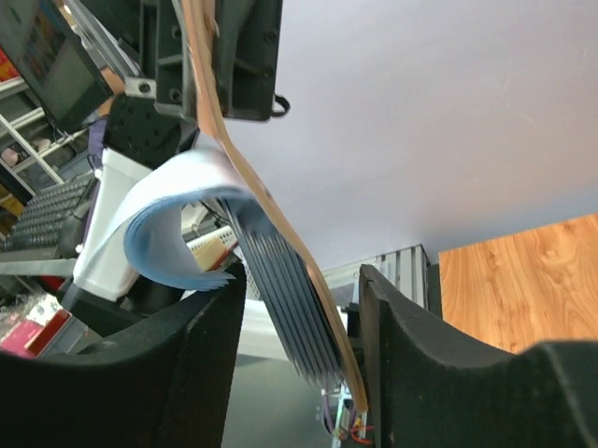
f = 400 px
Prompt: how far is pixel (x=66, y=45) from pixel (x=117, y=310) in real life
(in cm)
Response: 34.3

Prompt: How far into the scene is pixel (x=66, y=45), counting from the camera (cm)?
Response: 51.5

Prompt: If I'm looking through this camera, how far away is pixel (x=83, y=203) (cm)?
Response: 56.8

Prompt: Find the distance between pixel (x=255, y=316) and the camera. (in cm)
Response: 45.2

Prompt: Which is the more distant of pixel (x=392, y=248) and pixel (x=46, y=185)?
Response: pixel (x=46, y=185)

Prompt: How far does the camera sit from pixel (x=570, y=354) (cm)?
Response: 3.2

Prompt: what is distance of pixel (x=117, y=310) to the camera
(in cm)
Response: 42.7

